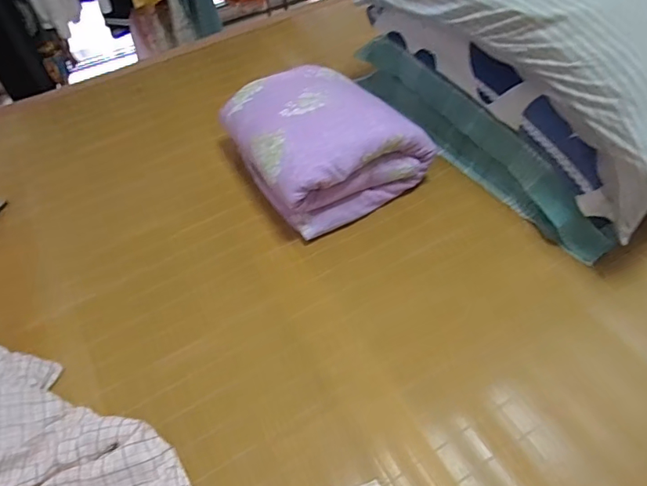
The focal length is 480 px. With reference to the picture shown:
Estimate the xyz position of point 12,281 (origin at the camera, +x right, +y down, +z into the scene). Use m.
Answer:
(-0.594, 0.074, 0.924)

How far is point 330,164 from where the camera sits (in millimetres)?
844

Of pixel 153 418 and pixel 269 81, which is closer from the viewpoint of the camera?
pixel 153 418

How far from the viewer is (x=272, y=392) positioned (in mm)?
742

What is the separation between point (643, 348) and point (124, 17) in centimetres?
175.1

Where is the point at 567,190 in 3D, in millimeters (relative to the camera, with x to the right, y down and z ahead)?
(424, -90, 838)

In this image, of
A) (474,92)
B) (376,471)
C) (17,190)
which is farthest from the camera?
(17,190)

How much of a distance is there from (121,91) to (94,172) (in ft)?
1.098

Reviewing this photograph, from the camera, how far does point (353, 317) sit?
2.711ft

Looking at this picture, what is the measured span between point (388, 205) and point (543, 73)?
1.228 ft

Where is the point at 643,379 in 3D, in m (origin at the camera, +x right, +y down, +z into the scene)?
(0.485, 0.206, 0.731)

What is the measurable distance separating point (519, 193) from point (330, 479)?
62.9cm

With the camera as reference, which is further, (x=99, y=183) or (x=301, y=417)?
(x=99, y=183)

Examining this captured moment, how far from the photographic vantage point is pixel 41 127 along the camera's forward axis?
1.245 meters

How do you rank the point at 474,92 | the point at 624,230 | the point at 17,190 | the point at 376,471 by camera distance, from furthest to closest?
the point at 17,190 > the point at 474,92 > the point at 624,230 > the point at 376,471

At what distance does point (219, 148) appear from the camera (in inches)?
44.45

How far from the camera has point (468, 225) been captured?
93.1cm

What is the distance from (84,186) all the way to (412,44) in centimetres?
79.1

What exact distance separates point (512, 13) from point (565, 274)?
442 mm

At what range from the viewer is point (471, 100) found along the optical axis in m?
0.965

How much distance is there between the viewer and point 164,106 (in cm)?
127.3

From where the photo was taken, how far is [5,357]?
743mm

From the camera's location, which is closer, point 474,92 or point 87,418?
point 87,418
